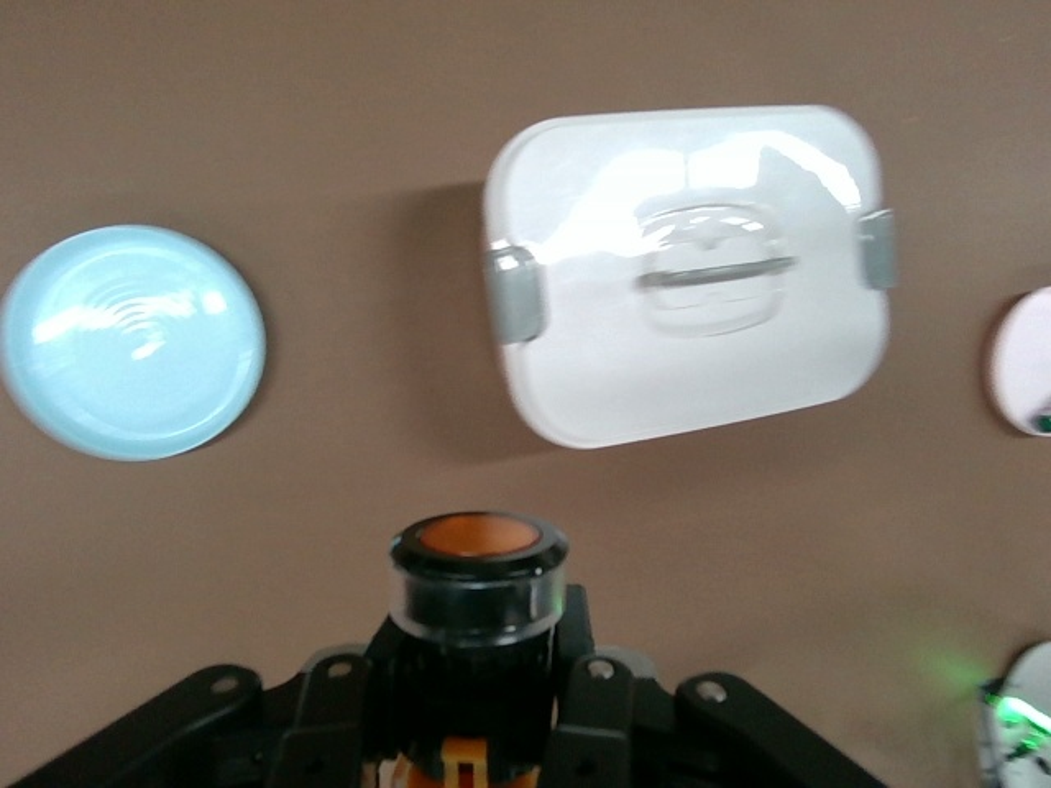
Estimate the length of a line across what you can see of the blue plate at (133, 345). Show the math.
Physical size: about 18.5 cm
Edges: (123, 227), (142, 458)
Size in the image = sqrt((142 - 123)^2 + (458 - 227)^2) = 232 px
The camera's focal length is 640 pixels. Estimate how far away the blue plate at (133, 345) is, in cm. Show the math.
Distance = focal length * physical size / size in the image = 640 * 18.5 / 232 = 51.0 cm
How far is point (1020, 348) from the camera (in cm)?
76.1
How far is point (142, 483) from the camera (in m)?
0.53
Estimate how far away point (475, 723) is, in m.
0.12
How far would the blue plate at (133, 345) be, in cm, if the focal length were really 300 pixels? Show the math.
Distance = focal length * physical size / size in the image = 300 * 18.5 / 232 = 23.9 cm
